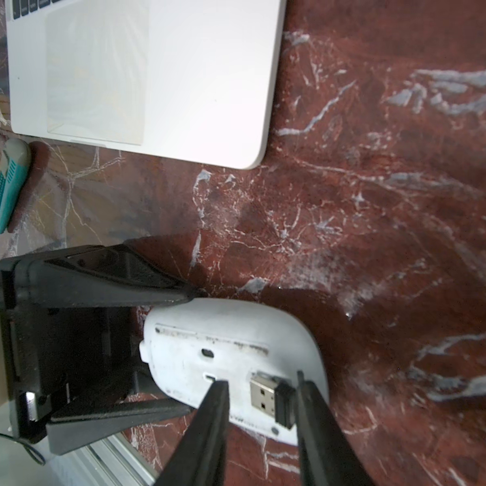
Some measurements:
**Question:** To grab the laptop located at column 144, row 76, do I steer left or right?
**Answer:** Left.

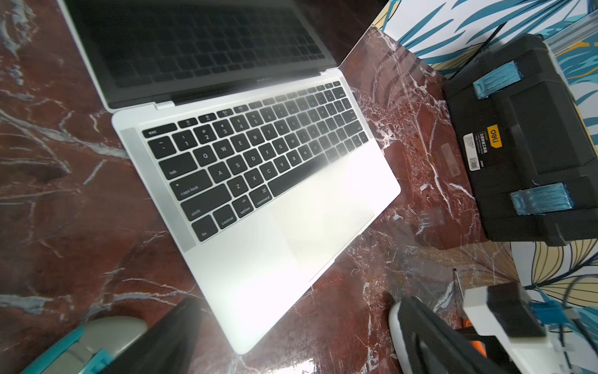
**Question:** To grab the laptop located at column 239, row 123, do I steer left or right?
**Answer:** Left.

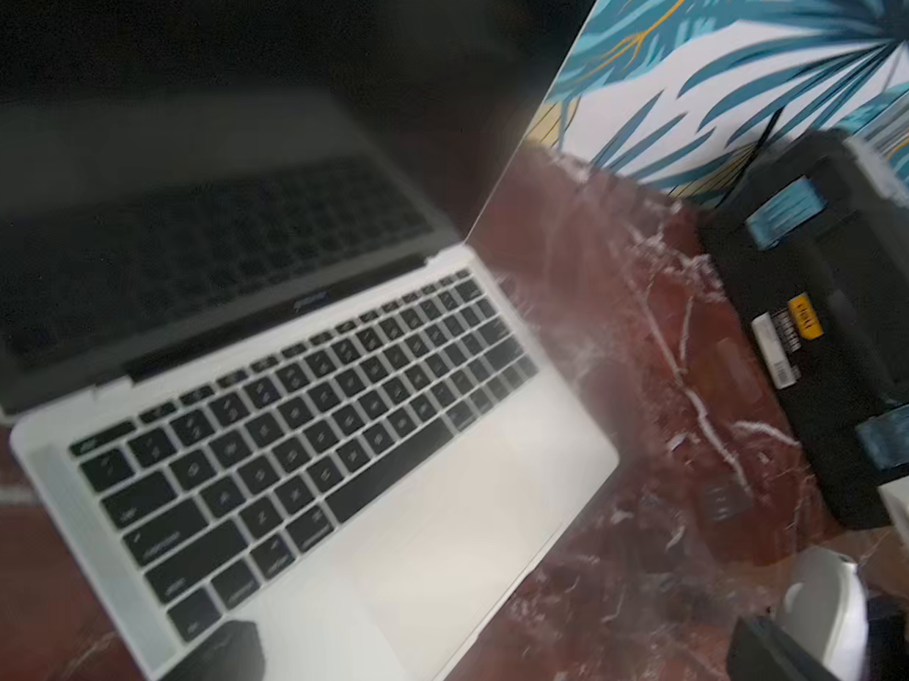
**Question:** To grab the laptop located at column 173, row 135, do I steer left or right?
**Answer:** Left.

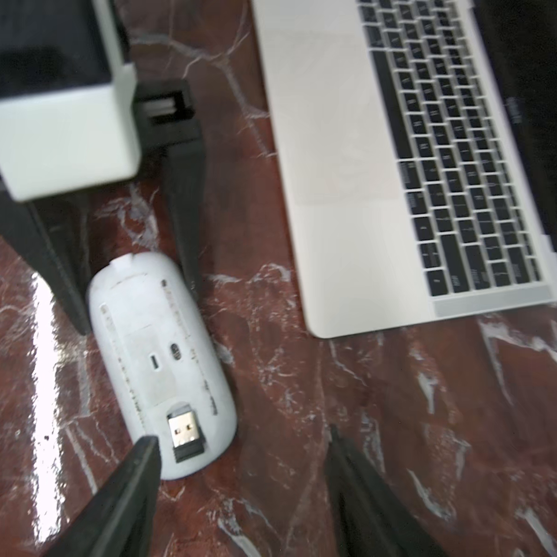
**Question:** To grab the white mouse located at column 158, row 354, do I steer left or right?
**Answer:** Left.

